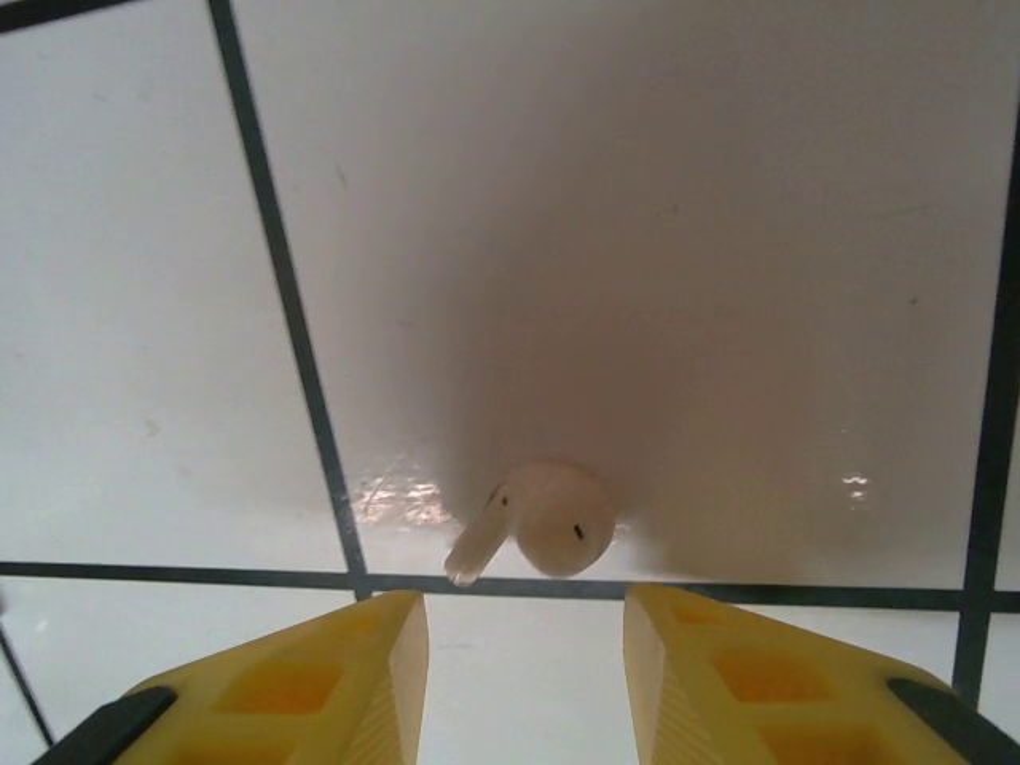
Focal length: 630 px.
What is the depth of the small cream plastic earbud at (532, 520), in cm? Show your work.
Physical size ≈ 2.4 cm
Edges: (466, 526), (613, 514)
Apparent size = √((613 - 466)² + (526 - 514)²) = 147 px
Distance from the camera = focal length · physical size / apparent size = 630 · 2.4 / 147 = 10.3 cm
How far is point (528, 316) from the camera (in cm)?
9.2
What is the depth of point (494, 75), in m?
0.08
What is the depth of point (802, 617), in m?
0.10
